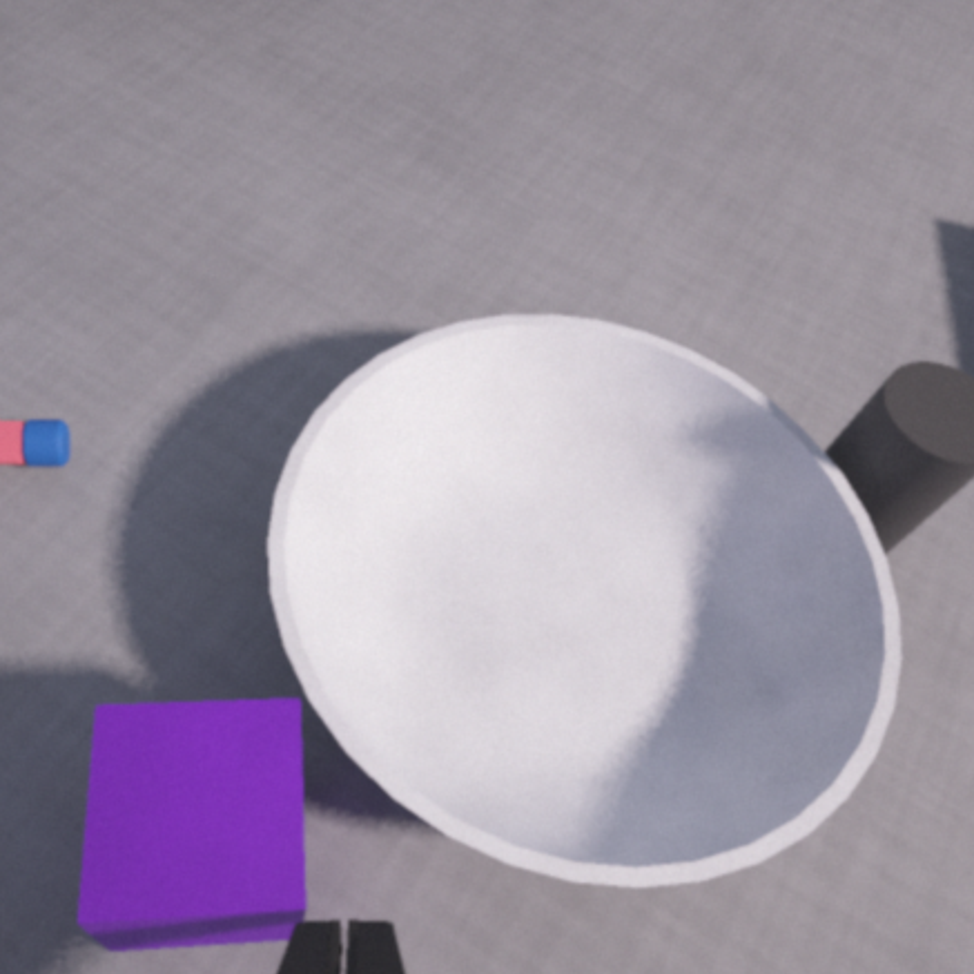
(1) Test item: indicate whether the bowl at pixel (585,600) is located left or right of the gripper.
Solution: Hmm, right.
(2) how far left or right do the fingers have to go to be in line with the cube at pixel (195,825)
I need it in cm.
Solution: Looks like 2.3 cm to the left.
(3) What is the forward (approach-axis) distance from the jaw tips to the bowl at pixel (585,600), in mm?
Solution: Something like 80 mm.
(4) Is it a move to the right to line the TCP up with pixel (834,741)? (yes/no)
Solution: Yes
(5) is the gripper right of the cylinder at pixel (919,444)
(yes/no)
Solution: No
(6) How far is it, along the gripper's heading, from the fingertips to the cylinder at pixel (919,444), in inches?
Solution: Something like 3.0 in.
